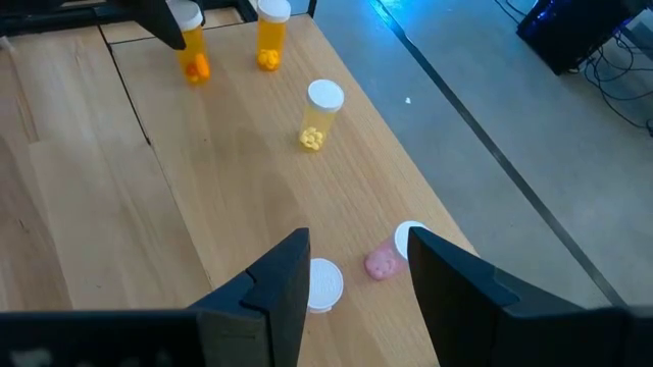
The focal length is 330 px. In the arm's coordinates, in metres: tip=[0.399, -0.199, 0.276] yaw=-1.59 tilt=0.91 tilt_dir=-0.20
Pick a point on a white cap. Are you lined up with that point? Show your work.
White cap: at (328, 283)
Spot straight below the gripper: (322, 289)
Offset right in the image ~ 0.003 m
Offset up in the image ~ 0.003 m
Image right, in the arm's axes = (cos(yaw), sin(yaw)) = (cos(-1.59), sin(-1.59)) = (-0.019, -1.000)
Image up, in the arm's axes = (-sin(yaw), cos(yaw)) = (1.000, -0.019)
Move = offset right * image right + offset up * image up = 0.003 * (-0.019, -1.000) + 0.003 * (1.000, -0.019) = (0.003, -0.003) m
Target = tip + move = (0.399, -0.199) + (0.003, -0.003) = (0.402, -0.202) m
Length of the move = sqrt(0.003**2 + (-0.003)**2) = 0.004 m
Lined up (within 0.02 m)? 0.004 < 0.02, so yes
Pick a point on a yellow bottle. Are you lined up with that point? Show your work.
Yellow bottle: at (275, 14)
Spot straight below the gripper: (322, 289)
Offset right in the image ~ -0.044 m
Offset up in the image ~ 0.210 m
Image right, in the arm's axes = (cos(yaw), sin(yaw)) = (cos(-1.59), sin(-1.59)) = (-0.019, -1.000)
Image up, in the arm's axes = (-sin(yaw), cos(yaw)) = (1.000, -0.019)
Move = offset right * image right + offset up * image up = -0.044 * (-0.019, -1.000) + 0.210 * (1.000, -0.019) = (0.211, 0.040) m
Target = tip + move = (0.399, -0.199) + (0.211, 0.040) = (0.610, -0.159) m
Length of the move = sqrt(0.211**2 + 0.040**2) = 0.215 m
Lined up (within 0.02 m)? 0.215 >= 0.02, so no
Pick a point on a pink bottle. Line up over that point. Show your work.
Pink bottle: at (380, 264)
Spot straight below the gripper: (322, 289)
Offset right in the image ~ 0.050 m
Offset up in the image ~ 0.031 m
Image right, in the arm's axes = (cos(yaw), sin(yaw)) = (cos(-1.59), sin(-1.59)) = (-0.019, -1.000)
Image up, in the arm's axes = (-sin(yaw), cos(yaw)) = (1.000, -0.019)
Move = offset right * image right + offset up * image up = 0.050 * (-0.019, -1.000) + 0.031 * (1.000, -0.019) = (0.030, -0.051) m
Target = tip + move = (0.399, -0.199) + (0.030, -0.051) = (0.429, -0.250) m
Length of the move = sqrt(0.030**2 + (-0.051)**2) = 0.059 m
Already lined up (within 0.02 m)? 0.059 >= 0.02, so no
